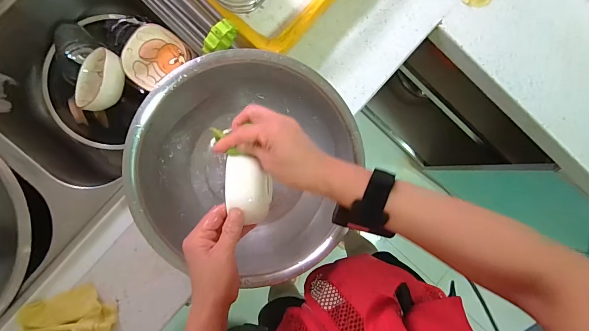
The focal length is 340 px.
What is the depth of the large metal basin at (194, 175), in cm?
47.5
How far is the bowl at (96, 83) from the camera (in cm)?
54.5
